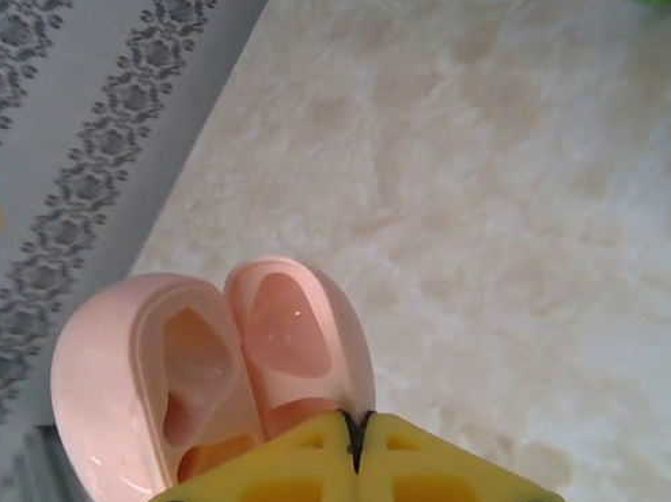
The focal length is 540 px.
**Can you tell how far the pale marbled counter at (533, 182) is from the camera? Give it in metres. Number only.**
0.302

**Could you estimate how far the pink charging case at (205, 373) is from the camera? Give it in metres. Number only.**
0.094

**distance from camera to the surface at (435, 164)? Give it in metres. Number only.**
0.360

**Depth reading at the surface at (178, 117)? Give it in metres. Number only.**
0.676

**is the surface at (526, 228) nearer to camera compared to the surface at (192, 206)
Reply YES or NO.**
YES

